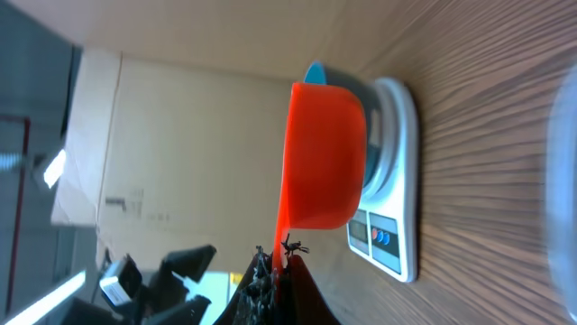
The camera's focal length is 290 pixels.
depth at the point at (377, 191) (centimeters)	32
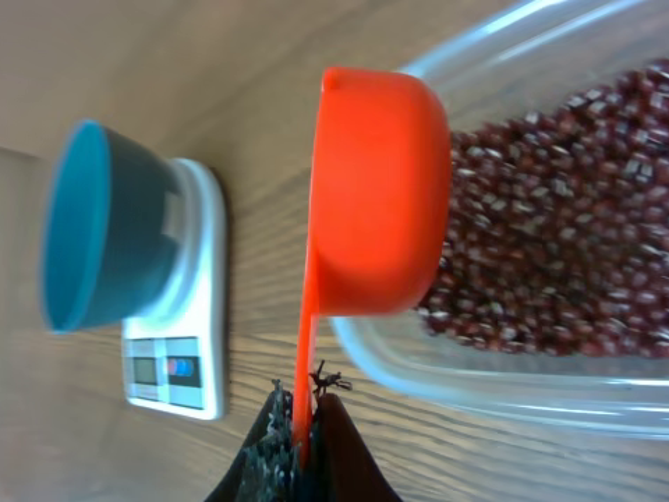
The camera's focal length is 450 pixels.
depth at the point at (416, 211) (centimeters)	9
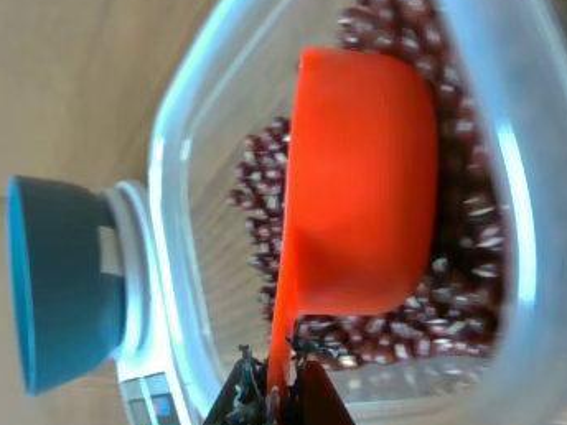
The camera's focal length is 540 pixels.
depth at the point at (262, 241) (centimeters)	20
